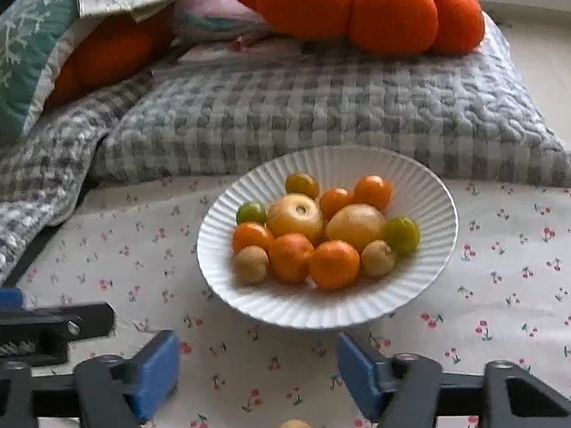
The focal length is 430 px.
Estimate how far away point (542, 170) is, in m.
0.367
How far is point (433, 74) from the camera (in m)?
0.449
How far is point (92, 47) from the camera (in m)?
0.629
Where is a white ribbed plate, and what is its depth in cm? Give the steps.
Location: (420, 197)
Edges: (198, 237), (456, 237)
Size in pixels = 456 - 198 = 258 px
Actual size ≈ 21.0 cm
Distance = focal length × actual size / size in pixels = 430 × 21.0 / 258 = 35.0 cm
